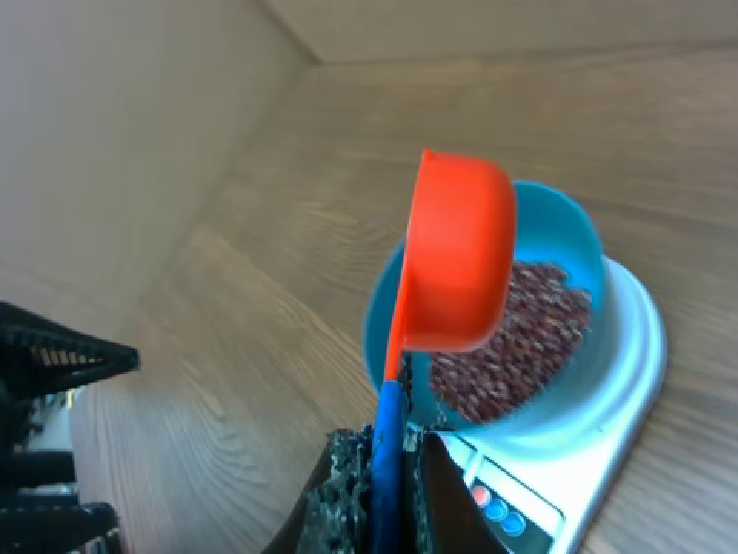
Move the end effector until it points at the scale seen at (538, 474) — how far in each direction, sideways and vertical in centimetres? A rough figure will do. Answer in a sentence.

Depth aside, aligning with the scale seen at (538, 474) needs a move of 8 centimeters right and 17 centimeters down.

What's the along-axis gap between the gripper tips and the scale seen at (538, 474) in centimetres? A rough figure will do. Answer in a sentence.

For the fingertips to be even with the scale seen at (538, 474), the arm must advance 16 centimeters.

